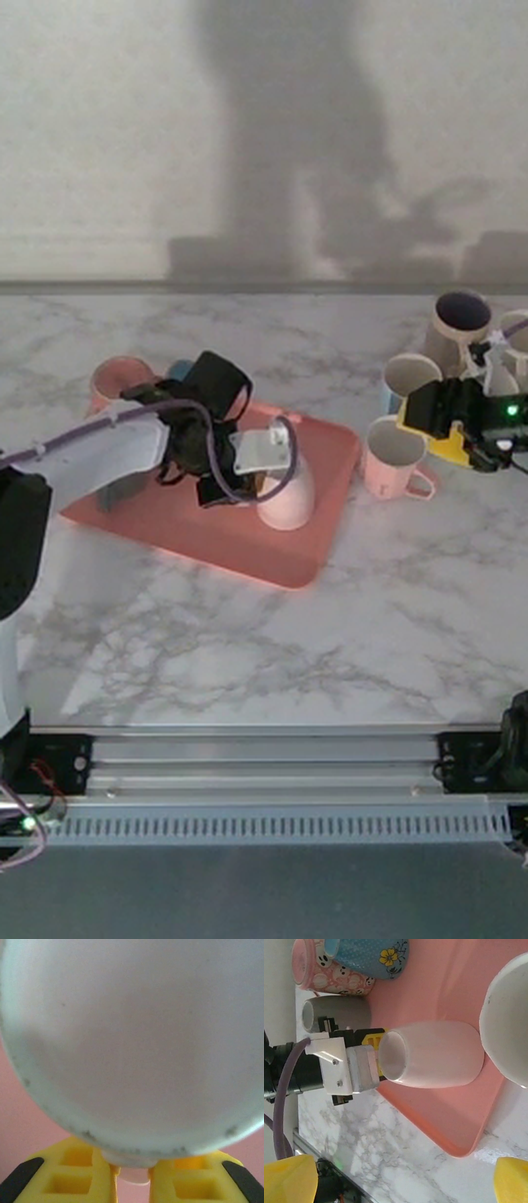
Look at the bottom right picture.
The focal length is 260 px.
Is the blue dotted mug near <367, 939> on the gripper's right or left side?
Left
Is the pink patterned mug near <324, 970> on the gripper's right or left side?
Left
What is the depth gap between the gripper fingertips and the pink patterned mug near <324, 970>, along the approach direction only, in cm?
~34.6 centimetres
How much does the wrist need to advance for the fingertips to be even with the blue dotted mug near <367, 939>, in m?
~0.313 metres
